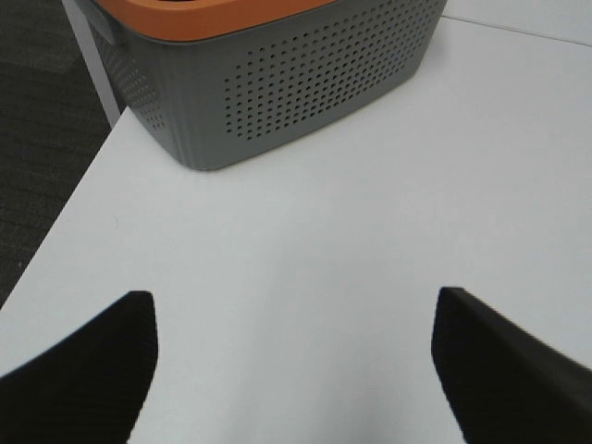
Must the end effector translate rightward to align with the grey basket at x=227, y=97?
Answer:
no
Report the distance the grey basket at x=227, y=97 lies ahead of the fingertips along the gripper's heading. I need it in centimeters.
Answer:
28.7 centimeters
